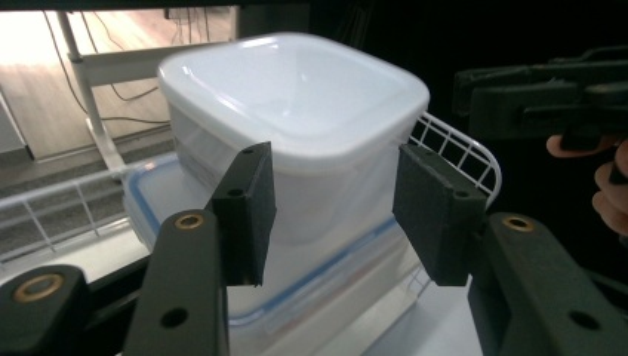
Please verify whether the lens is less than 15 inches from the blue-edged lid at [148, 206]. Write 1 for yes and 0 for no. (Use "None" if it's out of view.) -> 1
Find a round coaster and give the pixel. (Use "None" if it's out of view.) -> None
